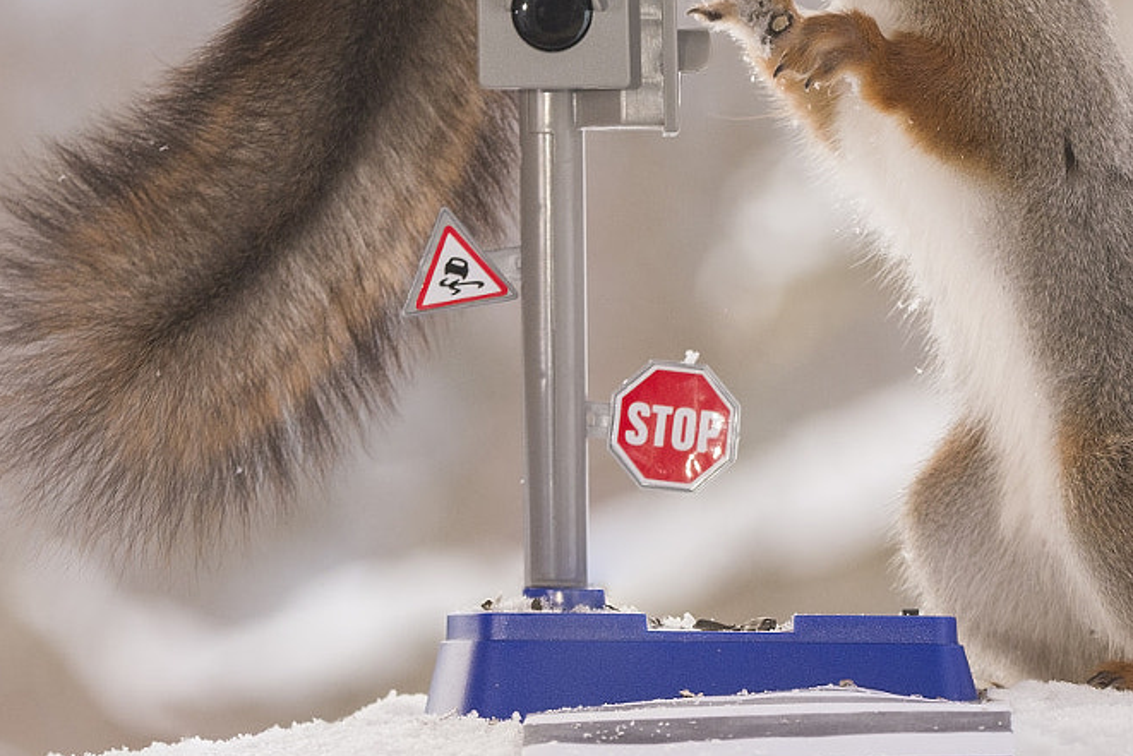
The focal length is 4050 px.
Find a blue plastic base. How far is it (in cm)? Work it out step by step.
Position in the image: (681, 659)
Edge pixels: (441, 664), (962, 659)
Span in the image = √((962 − 441)² + (664 − 659)²) = 521 px
Physical span ≈ 9.9 cm
Distance from the camera = focal length × physical span / span in the image = 4050 × 9.9 / 521 = 77.0 cm
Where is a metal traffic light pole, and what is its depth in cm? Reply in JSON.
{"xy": [575, 88], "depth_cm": 80.3}
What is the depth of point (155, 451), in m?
0.802
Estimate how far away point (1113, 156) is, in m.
0.820
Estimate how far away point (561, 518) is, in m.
0.806
